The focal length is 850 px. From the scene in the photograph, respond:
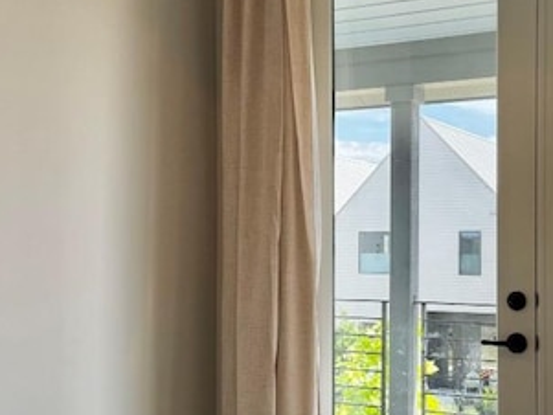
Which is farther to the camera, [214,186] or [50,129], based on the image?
[214,186]

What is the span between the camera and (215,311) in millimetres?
3119

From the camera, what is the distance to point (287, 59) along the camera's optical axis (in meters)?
2.83

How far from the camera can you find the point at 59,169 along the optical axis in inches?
102

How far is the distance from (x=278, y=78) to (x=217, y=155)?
433 mm

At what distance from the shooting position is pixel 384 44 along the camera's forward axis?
2.80 m

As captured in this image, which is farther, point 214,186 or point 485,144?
point 214,186

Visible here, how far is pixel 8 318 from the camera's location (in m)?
2.43

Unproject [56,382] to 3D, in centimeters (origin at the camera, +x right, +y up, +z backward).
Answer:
(-63, -51, -256)

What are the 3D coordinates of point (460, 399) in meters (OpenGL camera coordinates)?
(0.58, -0.60, -2.61)

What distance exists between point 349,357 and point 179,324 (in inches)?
23.8

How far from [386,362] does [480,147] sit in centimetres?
76

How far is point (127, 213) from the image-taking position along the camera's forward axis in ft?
9.21

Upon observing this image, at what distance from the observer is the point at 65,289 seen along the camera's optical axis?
2.59 m

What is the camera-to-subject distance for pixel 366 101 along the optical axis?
2833 millimetres

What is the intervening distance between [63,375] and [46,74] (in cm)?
87

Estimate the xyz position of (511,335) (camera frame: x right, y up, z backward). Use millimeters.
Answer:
(711, -387, -2501)

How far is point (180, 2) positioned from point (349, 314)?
4.00 feet

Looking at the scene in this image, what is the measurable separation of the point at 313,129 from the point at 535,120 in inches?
28.3

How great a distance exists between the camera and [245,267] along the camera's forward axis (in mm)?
2870
